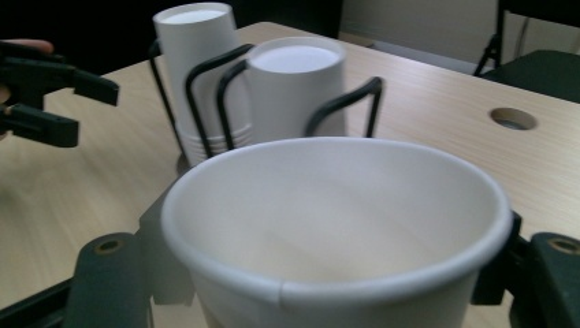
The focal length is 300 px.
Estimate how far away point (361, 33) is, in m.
1.775
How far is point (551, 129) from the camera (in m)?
0.333
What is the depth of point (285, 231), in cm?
9.8
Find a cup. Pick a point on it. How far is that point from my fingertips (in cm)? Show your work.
Where the fingertips would meet: at (313, 181), depth ≈ 11.2 cm
Cup: at (333, 231), depth ≈ 10.0 cm
Forward = object depth − fingertip depth = 10.0 − 11.2 = -1.2 cm
Right of the fingertips ≈ 0.6 cm
Down from the fingertips ≈ 1.6 cm
Distance = √(forward² + right² + down²) = √((-1.2)² + 0.6² + 1.6²) = 2.1 cm
